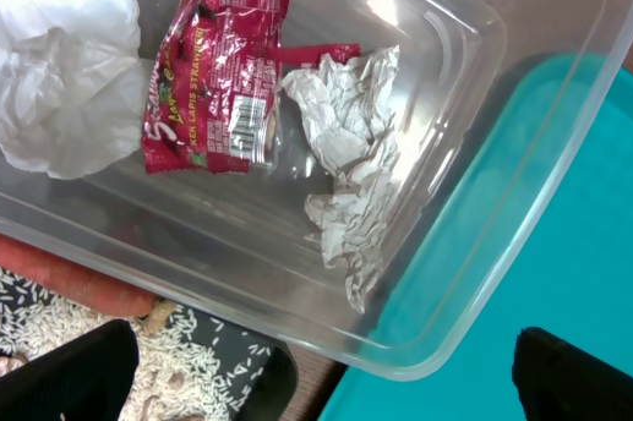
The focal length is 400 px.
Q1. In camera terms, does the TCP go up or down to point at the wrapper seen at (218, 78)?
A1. up

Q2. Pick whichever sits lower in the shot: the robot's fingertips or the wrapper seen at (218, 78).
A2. the robot's fingertips

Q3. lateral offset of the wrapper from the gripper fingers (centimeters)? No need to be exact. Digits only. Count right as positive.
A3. -5

